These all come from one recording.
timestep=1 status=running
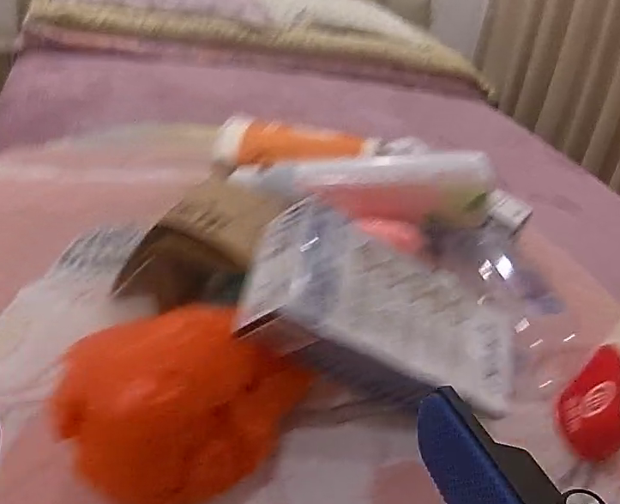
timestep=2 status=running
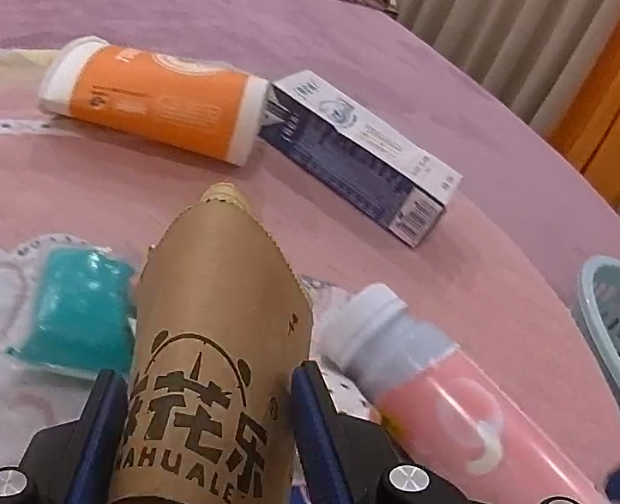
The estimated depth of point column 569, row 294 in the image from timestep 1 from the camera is 41cm.
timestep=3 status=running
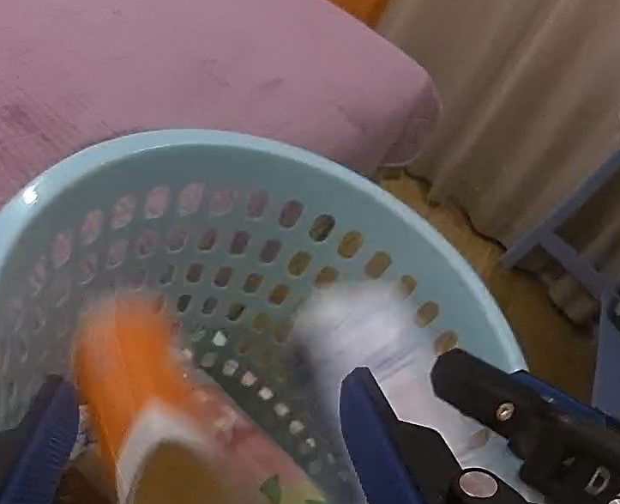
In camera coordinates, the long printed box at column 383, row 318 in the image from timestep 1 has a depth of 21cm.
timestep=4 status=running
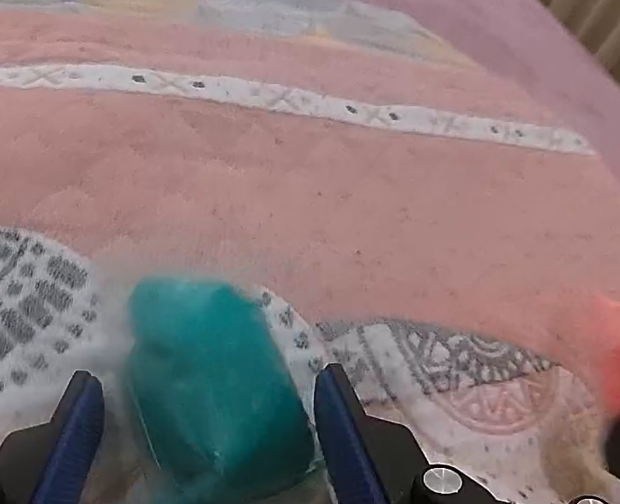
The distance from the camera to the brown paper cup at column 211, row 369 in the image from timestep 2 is 10cm.
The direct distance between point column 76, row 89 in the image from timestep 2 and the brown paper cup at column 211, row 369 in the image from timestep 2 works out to 21cm.
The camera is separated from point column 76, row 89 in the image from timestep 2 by 24cm.
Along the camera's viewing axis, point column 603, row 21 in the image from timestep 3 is 123cm out.
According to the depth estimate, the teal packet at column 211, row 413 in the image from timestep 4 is 10cm from the camera.
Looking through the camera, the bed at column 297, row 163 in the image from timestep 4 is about 19cm away.
